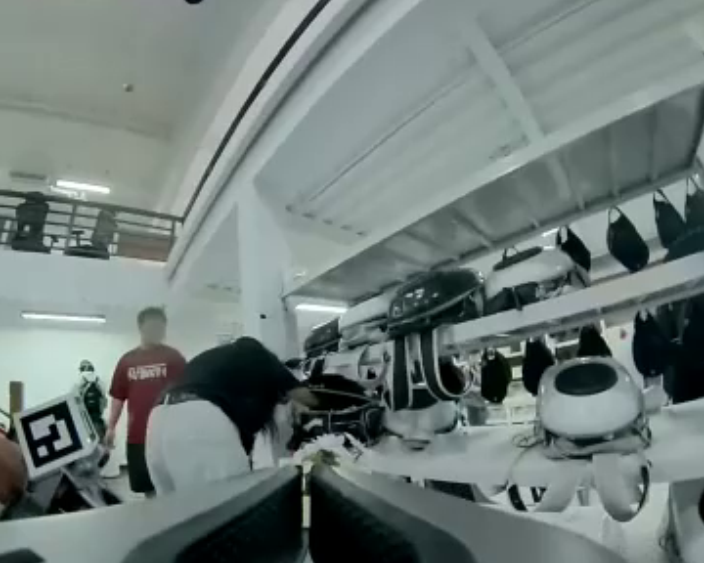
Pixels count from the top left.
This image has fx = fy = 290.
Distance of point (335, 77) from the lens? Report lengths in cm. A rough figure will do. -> 129 cm
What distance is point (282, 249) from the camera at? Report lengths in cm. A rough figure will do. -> 178 cm
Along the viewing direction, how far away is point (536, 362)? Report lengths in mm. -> 1146 mm
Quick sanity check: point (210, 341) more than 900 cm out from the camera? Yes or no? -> No
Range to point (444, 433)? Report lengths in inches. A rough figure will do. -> 40 in
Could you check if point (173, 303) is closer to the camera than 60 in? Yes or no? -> No
